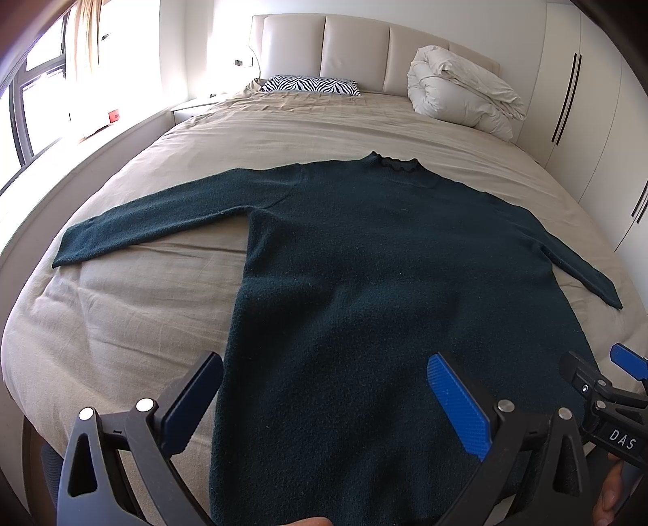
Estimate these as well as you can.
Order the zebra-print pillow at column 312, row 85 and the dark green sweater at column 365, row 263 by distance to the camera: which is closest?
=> It looks like the dark green sweater is nearer.
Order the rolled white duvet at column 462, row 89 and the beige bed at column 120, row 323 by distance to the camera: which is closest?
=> It looks like the beige bed is nearer.
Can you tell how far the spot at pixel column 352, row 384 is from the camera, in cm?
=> Approximately 16.7 cm.
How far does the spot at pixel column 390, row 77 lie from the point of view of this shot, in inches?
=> 49.2 in.
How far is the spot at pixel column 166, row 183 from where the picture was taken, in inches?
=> That's 13.1 in.
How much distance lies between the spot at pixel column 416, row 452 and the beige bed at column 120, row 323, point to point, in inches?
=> Roughly 10.6 in.
